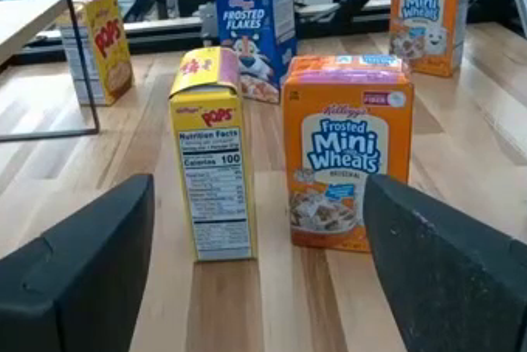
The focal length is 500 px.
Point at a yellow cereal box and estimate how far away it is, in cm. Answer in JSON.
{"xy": [205, 98], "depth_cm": 28.5}
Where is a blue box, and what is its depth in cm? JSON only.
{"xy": [256, 20], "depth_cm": 52.1}
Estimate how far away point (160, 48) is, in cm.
75.9
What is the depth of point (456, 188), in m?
0.379
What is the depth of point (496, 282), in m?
0.063
